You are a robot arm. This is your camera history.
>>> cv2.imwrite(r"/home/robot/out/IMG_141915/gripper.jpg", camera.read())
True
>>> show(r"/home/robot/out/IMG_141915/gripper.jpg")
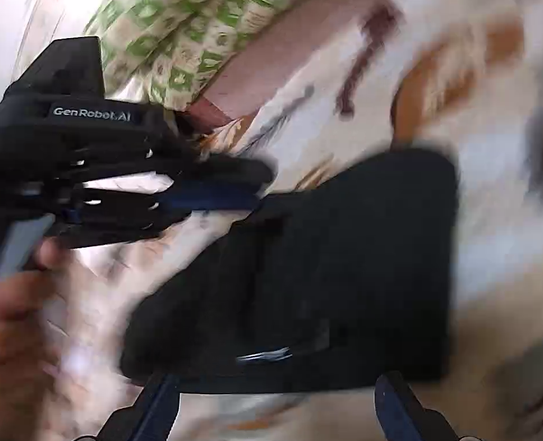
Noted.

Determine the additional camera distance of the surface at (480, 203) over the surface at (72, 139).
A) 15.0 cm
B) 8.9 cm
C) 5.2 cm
C) 5.2 cm
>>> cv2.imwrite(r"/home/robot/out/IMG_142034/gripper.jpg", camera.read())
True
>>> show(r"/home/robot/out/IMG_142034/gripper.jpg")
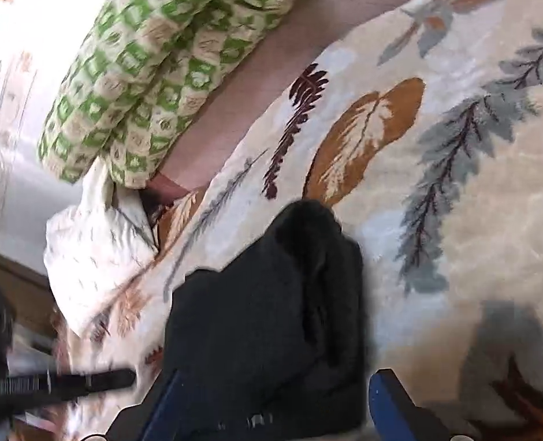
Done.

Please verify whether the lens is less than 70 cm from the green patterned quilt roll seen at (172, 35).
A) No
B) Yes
B) Yes
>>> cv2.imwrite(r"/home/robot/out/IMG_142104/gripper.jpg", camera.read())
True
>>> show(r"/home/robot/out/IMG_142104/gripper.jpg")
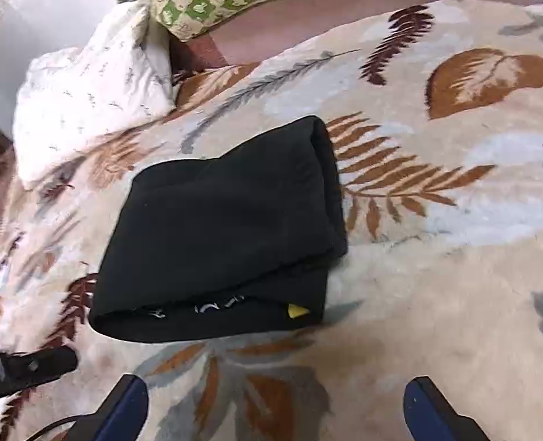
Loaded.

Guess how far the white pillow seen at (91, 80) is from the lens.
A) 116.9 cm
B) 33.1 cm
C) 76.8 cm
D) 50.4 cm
D) 50.4 cm
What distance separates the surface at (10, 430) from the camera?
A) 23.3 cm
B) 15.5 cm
A) 23.3 cm
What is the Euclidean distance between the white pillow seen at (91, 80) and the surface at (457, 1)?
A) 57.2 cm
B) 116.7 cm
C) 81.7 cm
A) 57.2 cm
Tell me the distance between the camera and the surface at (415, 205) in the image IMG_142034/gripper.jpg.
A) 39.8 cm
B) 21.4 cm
B) 21.4 cm
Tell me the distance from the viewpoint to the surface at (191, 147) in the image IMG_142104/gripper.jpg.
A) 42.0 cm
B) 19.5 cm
A) 42.0 cm
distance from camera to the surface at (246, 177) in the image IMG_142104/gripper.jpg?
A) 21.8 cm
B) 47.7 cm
A) 21.8 cm
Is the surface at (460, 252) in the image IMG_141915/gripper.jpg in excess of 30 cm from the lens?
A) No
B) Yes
A) No
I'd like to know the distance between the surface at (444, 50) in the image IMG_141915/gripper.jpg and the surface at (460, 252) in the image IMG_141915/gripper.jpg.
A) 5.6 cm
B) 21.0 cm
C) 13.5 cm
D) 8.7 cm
B) 21.0 cm
